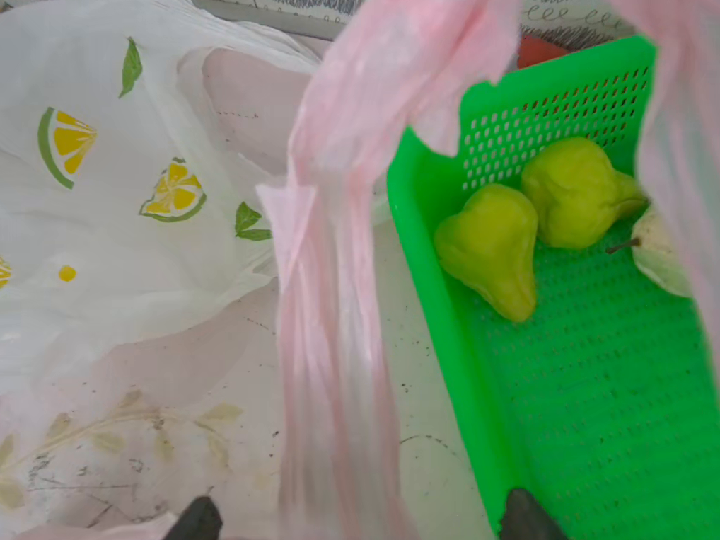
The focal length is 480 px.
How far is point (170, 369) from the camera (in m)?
0.370
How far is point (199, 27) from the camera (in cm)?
43.2
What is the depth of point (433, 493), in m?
0.321
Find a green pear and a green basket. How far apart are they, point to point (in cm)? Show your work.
Green pear: pixel (485, 238), depth ≈ 31.5 cm
Green basket: pixel (584, 398), depth ≈ 33.0 cm
Gap across the image ≈ 12.6 cm
Depth gap = 33.0 - 31.5 = 1.5 cm
Straight-line distance = sqrt(gap across the image^2 + depth gap^2) = sqrt(12.6^2 + 1.5^2) = 12.7 cm
